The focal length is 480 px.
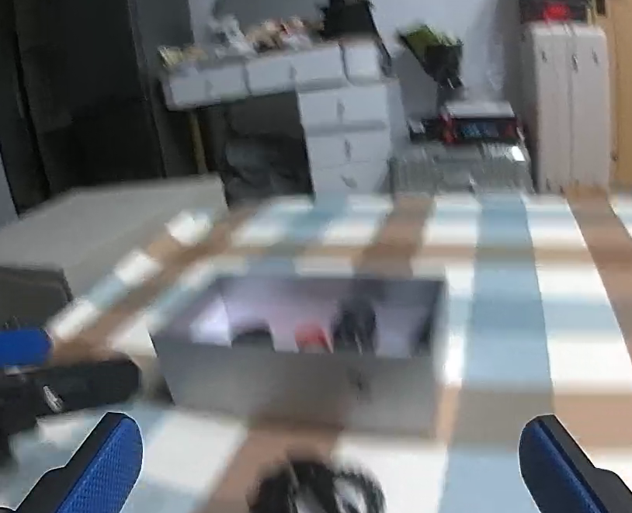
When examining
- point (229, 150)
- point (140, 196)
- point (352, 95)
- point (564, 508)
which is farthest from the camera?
point (229, 150)

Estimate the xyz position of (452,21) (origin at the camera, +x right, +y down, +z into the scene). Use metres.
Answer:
(0.592, -1.053, 1.887)

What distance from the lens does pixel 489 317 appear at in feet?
1.230

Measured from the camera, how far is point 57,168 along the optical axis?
2.365 metres

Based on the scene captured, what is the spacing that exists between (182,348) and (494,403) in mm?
202

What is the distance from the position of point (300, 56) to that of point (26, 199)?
6.494 ft

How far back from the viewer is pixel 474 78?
6.460 ft

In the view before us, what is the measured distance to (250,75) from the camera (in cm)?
179.2

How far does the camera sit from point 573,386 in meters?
0.278

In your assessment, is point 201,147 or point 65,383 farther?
point 201,147

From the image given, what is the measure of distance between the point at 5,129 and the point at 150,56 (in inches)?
48.33

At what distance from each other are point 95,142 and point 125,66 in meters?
0.438

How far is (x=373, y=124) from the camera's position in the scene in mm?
1752

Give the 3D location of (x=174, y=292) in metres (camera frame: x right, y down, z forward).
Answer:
(-0.156, 0.039, 0.512)

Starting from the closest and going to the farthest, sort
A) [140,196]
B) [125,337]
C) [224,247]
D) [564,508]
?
[564,508], [125,337], [224,247], [140,196]

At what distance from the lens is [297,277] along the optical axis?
0.357m

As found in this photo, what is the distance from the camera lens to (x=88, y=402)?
0.470 ft

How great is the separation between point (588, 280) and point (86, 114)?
90.80 inches

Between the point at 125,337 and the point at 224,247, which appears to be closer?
the point at 125,337

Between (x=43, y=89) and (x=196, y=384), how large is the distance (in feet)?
8.373

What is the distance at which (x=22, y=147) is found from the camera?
2407 millimetres

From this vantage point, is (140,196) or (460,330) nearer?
(460,330)

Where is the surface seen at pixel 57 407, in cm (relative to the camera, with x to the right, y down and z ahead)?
(-8.3, 4.7, 13.1)
